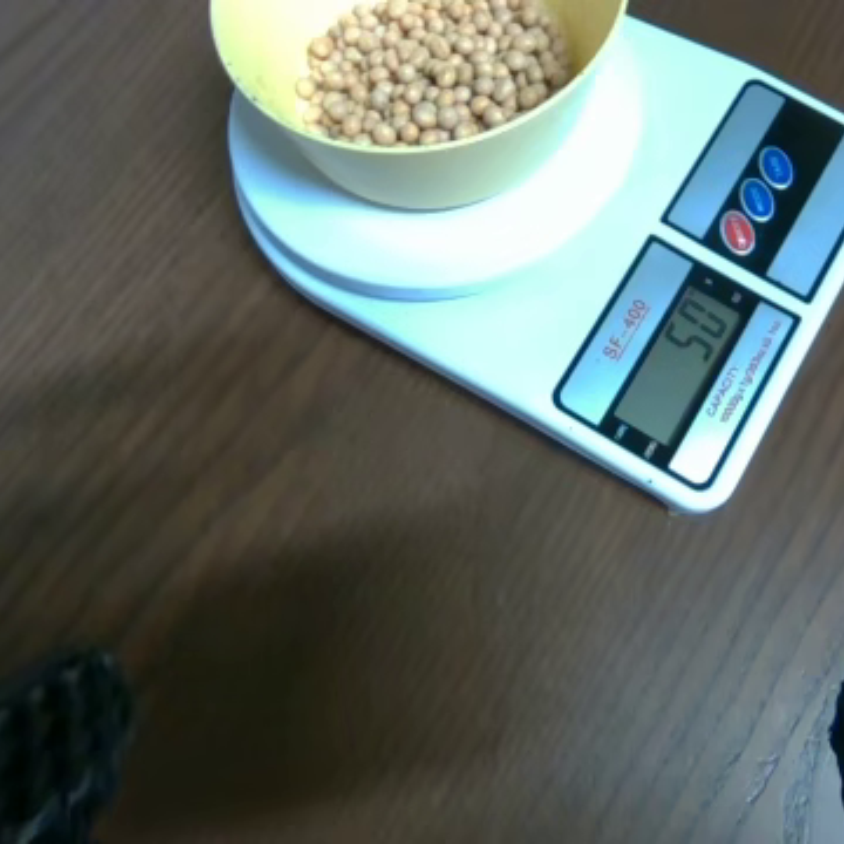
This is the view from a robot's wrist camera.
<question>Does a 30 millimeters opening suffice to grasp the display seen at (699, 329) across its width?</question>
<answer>Yes</answer>
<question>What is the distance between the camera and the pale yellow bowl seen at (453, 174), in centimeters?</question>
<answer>21.4</answer>
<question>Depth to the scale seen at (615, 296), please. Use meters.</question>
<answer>0.247</answer>
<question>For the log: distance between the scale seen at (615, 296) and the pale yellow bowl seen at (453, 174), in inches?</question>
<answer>2.6</answer>
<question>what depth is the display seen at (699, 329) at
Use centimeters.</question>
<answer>24.3</answer>
